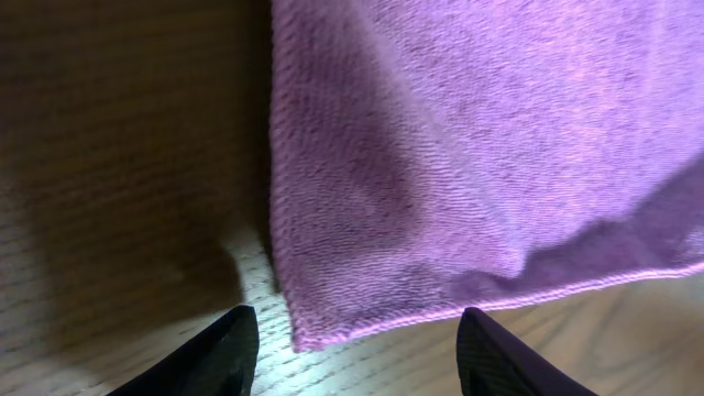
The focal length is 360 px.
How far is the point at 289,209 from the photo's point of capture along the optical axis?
0.340 feet

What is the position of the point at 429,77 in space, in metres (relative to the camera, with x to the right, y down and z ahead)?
(0.024, -0.039, 0.116)

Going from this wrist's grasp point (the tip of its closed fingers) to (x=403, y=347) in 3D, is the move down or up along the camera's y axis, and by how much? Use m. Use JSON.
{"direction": "down", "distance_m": 0.023}

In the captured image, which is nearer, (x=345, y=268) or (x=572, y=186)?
(x=345, y=268)

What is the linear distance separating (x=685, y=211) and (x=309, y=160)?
0.625ft

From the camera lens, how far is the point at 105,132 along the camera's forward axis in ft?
0.28

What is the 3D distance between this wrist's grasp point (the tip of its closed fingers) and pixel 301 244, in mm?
28

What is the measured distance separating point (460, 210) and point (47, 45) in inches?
4.83

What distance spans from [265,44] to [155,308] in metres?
0.08

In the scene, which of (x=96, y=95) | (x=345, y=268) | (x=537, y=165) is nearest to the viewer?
(x=96, y=95)

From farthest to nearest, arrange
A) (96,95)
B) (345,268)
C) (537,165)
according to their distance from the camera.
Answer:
(537,165), (345,268), (96,95)

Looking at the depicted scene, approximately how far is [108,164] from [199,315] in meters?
0.05

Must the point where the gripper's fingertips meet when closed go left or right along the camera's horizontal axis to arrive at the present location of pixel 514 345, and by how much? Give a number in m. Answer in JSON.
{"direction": "right", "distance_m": 0.033}

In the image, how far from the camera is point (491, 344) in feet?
0.24

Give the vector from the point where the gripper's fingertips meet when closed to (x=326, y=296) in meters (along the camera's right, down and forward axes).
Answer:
(-0.008, -0.003, 0.018)

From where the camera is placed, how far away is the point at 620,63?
15.0cm

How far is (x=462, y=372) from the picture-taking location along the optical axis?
0.09 meters

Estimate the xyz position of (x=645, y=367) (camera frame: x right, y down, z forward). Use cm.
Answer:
(17.9, 10.5, 21.8)

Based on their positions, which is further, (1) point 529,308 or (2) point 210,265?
(1) point 529,308

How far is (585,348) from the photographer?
0.19m

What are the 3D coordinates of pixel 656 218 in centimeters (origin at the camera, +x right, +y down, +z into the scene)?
(14.6, 1.0, 17.1)

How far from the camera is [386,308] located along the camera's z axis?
0.12 meters

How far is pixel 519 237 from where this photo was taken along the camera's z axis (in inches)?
5.74

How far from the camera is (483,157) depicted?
0.434ft

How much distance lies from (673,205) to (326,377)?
0.608 feet

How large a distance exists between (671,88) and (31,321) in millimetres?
257

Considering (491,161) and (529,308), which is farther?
(529,308)
